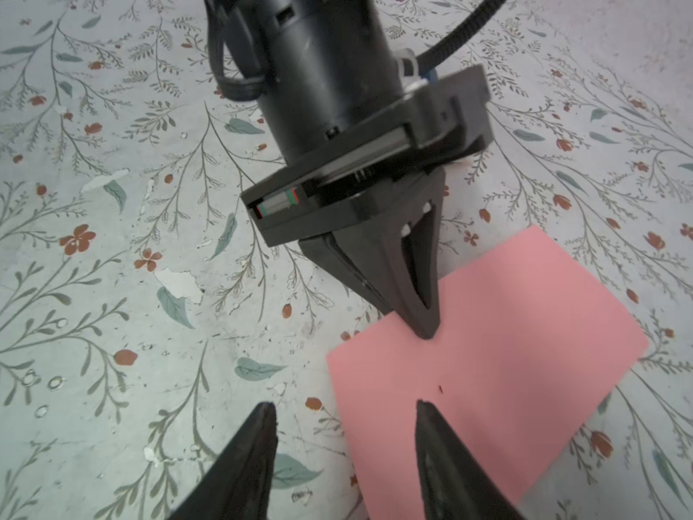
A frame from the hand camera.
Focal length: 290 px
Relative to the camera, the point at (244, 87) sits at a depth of 102 millimeters.
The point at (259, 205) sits 126 millimeters from the camera.
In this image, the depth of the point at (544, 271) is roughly 204 millimeters.
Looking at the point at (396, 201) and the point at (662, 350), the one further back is the point at (662, 350).
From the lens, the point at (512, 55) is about 348 millimeters away.
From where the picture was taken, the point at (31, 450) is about 131 millimeters away.
